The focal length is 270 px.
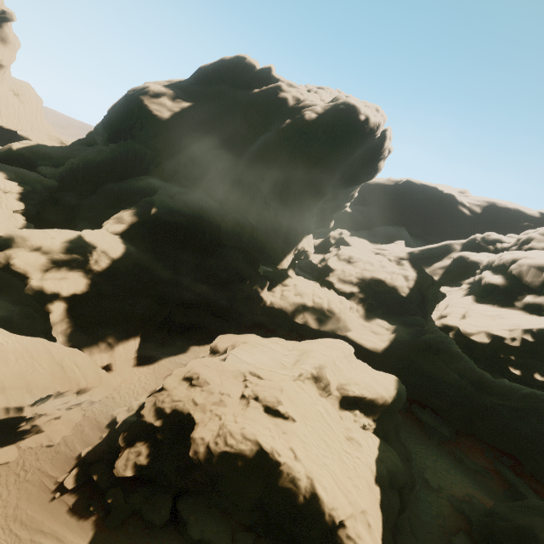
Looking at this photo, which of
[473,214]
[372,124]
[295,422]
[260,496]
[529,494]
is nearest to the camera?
[260,496]

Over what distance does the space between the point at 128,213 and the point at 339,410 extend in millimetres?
28657

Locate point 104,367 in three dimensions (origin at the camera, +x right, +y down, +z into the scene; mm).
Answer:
(-14498, 8300, 23609)

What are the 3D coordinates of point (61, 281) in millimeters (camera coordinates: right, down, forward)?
(-17789, 827, 23000)

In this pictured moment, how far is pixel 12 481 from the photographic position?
16.3 meters

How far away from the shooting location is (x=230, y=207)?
39094 millimetres

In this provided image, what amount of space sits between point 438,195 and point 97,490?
73.9 m

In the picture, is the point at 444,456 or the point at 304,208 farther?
the point at 304,208

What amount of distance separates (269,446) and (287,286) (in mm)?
26246

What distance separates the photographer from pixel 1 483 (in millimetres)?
16109

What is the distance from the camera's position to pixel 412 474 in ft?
62.6

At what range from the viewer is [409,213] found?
66.9 m

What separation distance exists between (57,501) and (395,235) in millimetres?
60392

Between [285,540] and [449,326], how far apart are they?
65.5 feet

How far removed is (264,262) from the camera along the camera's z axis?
127 ft

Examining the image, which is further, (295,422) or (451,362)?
(451,362)

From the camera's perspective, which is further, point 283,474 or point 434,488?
point 434,488

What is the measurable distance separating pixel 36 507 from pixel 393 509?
20.4 metres

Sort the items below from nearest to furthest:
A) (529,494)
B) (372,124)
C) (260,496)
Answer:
(260,496) → (529,494) → (372,124)

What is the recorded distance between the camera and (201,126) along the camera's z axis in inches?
1645

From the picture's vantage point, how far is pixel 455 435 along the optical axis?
30.5 meters

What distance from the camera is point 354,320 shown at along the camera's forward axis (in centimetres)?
3922

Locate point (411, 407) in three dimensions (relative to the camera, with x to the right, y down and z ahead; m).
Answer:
(16.51, 16.01, 32.12)
